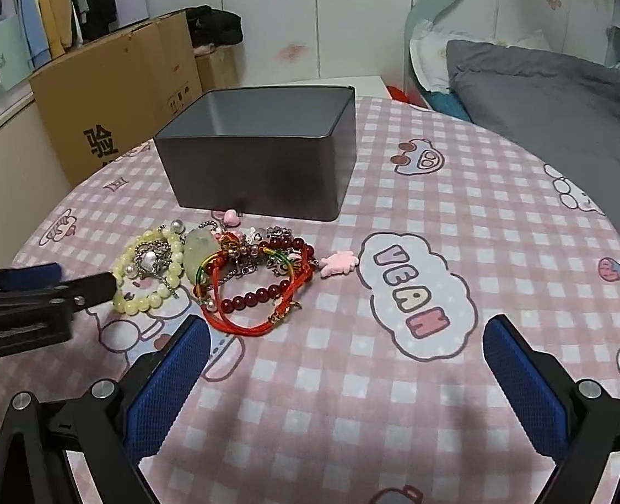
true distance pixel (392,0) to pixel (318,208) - 130 cm
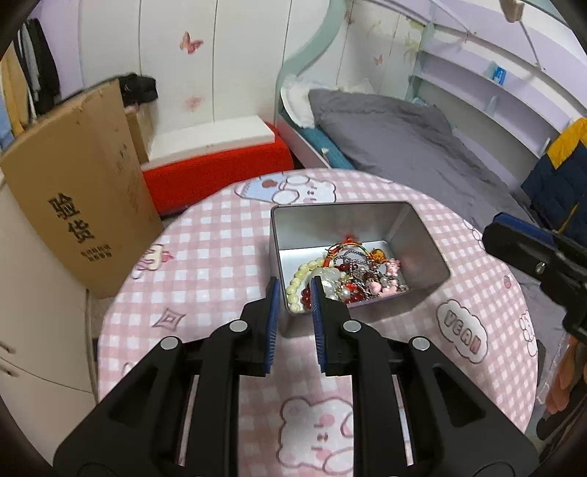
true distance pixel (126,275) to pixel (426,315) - 100 cm
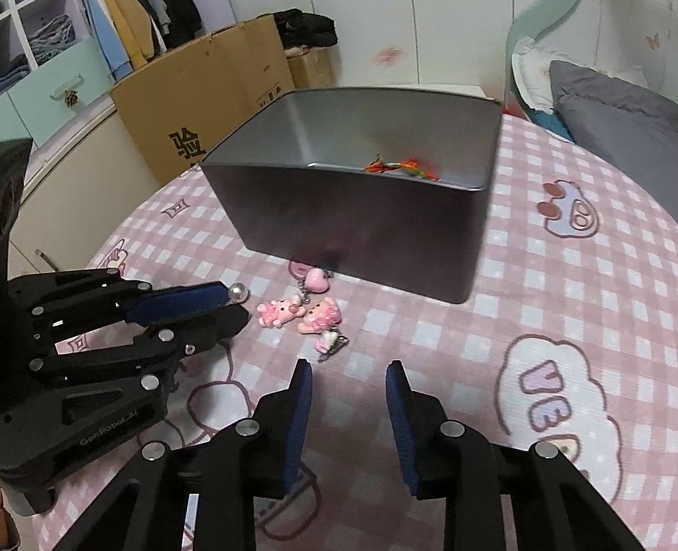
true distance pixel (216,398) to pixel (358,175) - 12 cm
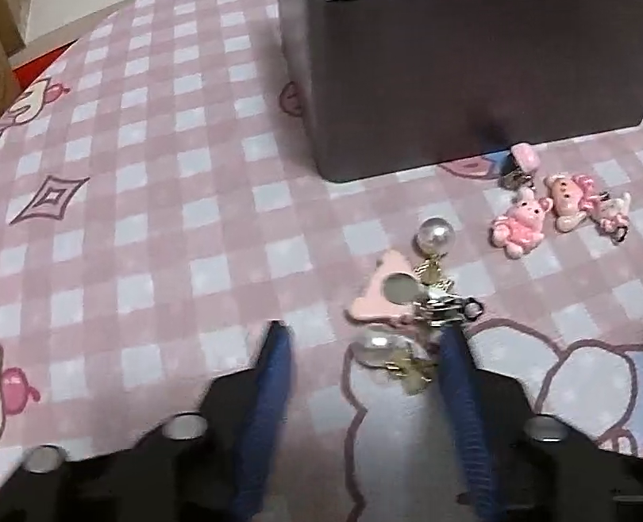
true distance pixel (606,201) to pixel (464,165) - 5 cm
